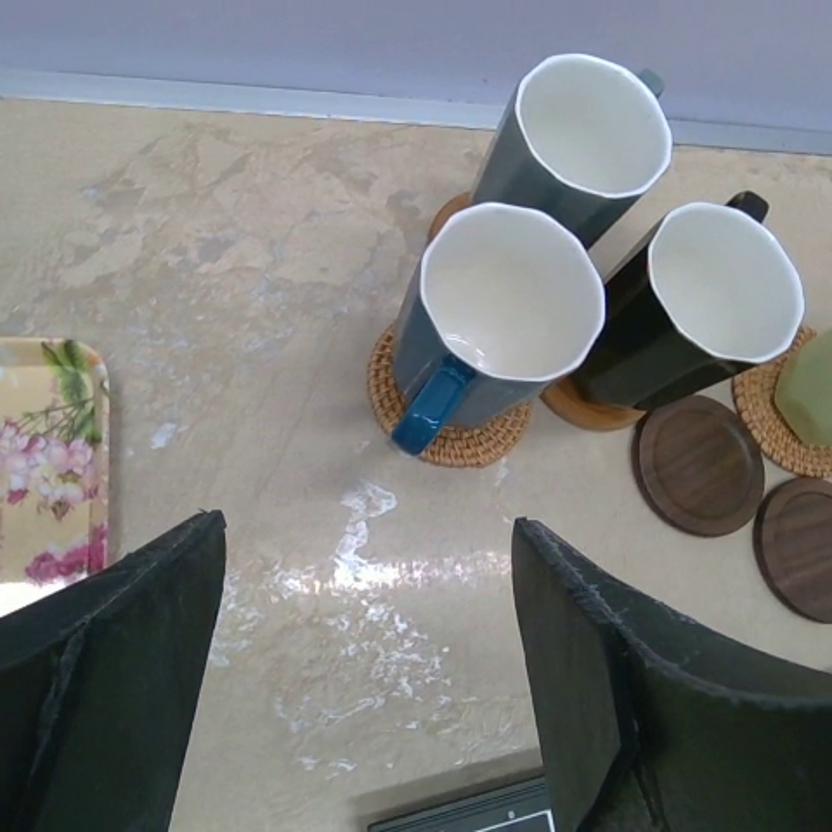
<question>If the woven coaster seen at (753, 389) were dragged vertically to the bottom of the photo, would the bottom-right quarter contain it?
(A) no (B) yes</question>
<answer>B</answer>
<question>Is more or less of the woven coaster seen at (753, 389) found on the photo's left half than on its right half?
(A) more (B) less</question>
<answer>B</answer>
